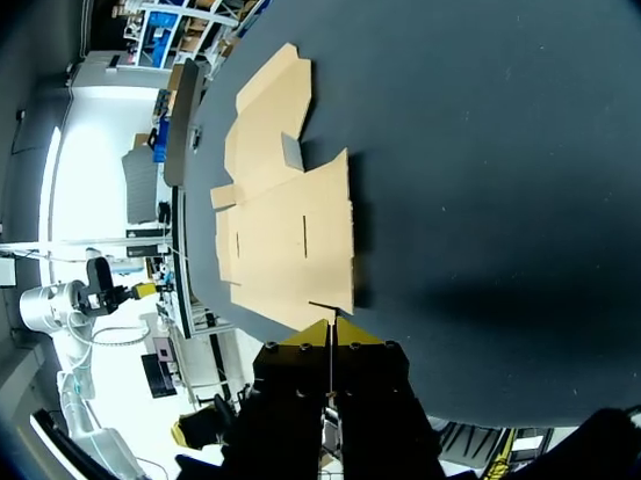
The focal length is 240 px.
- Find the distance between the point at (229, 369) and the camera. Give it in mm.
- About 3099 mm.
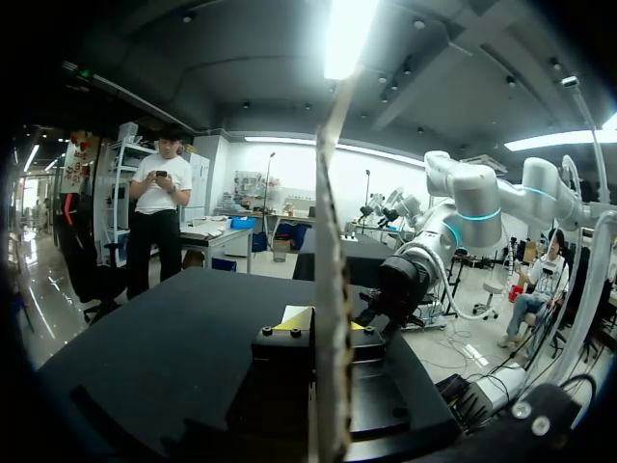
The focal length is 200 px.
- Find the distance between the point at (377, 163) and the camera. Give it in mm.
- About 4708 mm.
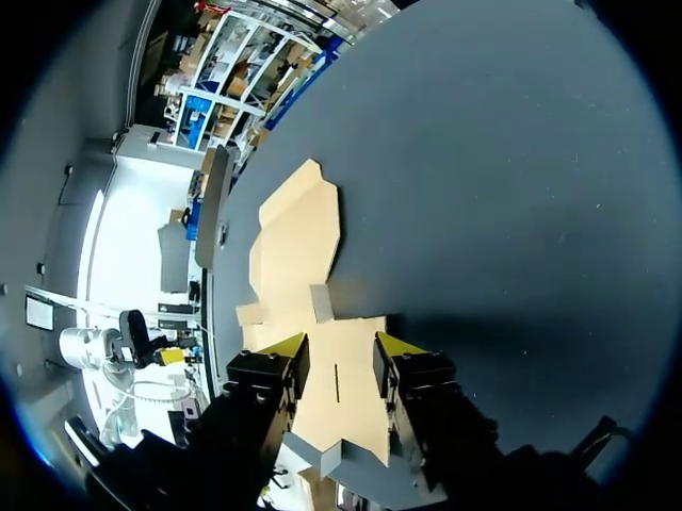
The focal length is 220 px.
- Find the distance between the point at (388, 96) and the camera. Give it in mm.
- About 209 mm.
